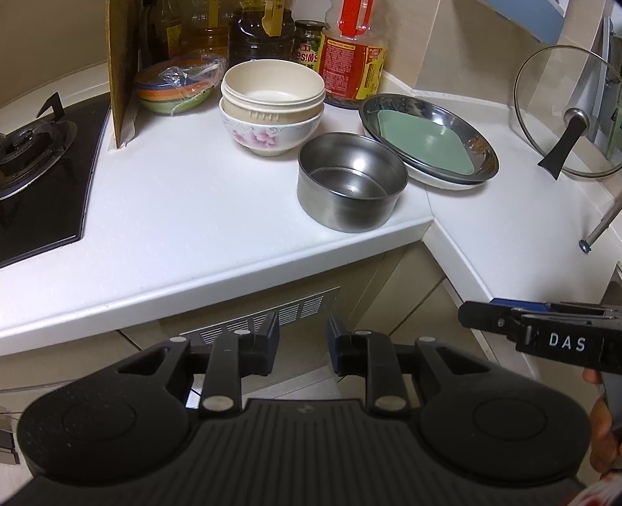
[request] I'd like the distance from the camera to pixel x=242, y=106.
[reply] 26.6 centimetres.
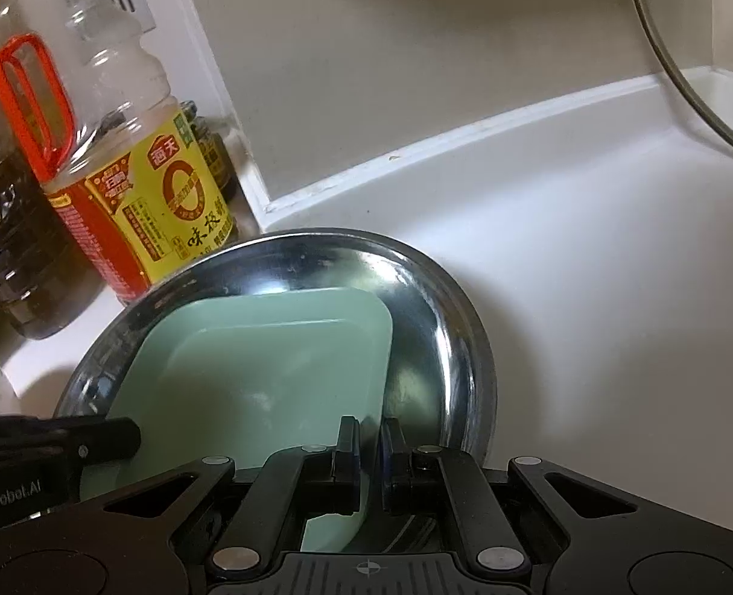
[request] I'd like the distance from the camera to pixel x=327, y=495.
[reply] 9.2 centimetres.
